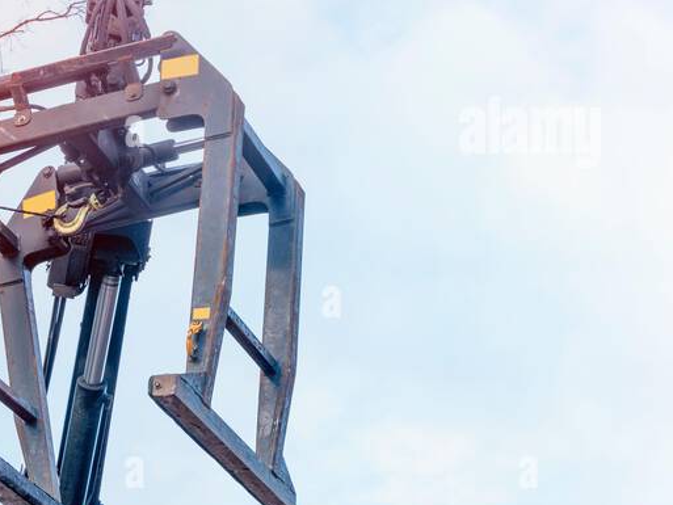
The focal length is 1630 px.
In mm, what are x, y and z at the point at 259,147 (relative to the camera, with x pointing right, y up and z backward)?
(-449, 610, -9557)

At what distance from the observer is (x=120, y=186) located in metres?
9.92

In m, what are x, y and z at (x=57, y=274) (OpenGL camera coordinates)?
(-1.71, -0.13, -10.31)

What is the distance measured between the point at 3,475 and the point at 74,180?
2118 mm

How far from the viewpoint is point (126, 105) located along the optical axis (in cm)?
921

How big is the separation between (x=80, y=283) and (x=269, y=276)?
50.6 inches

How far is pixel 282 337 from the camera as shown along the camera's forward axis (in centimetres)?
952

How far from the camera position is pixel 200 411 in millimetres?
8065

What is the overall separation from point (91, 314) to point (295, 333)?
5.07ft

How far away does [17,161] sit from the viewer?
9.74 m

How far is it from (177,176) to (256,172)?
21.7 inches

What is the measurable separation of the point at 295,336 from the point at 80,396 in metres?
1.54

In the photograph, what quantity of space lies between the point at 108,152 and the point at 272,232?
1067mm

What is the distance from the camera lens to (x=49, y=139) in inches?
370

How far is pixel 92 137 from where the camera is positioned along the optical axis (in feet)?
31.2

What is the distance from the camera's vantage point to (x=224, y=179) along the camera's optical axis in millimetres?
8739

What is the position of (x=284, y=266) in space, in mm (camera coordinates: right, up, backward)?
(-311, -84, -9778)

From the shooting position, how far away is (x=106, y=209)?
9.99 meters
